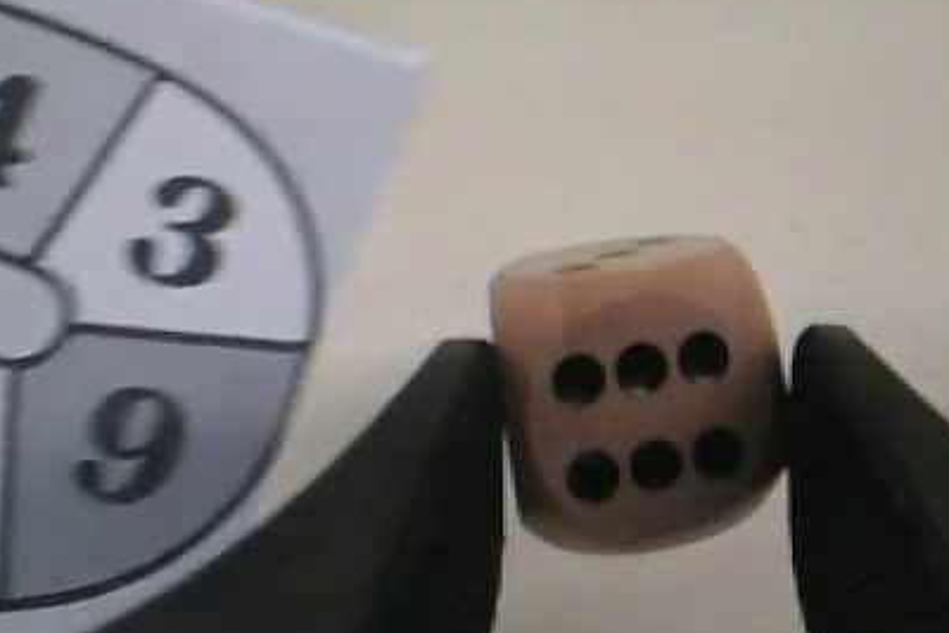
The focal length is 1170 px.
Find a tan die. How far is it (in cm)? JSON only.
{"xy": [639, 349], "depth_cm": 11.5}
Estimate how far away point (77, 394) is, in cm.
23.5
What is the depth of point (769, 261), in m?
0.261
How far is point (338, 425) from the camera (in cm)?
24.1
